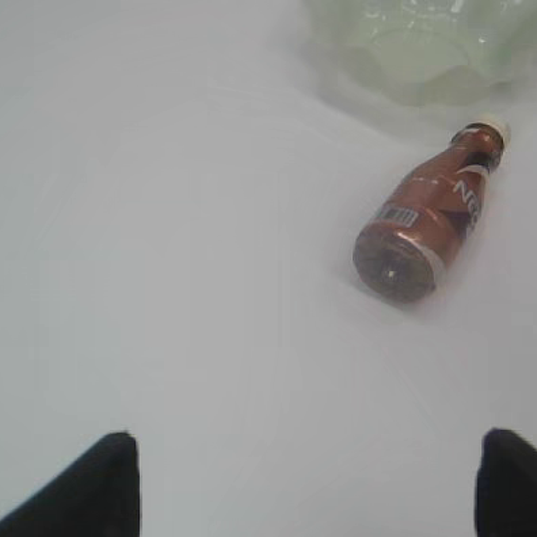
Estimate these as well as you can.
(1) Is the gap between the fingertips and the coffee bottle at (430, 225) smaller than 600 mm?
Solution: Yes
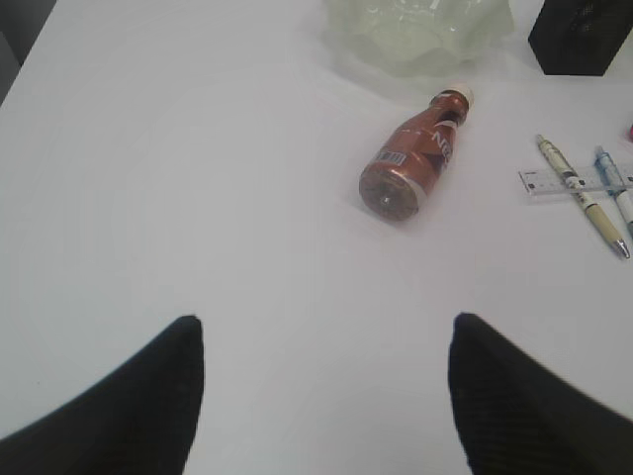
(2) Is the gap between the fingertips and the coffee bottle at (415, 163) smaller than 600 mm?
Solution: Yes
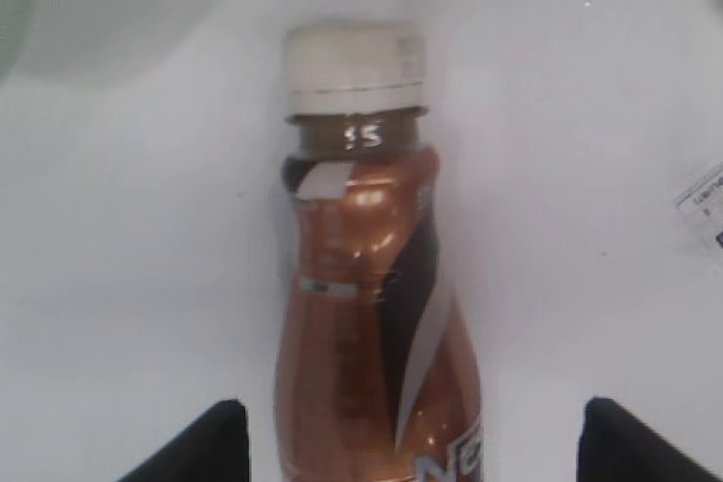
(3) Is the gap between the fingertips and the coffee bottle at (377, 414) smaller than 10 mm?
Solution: No
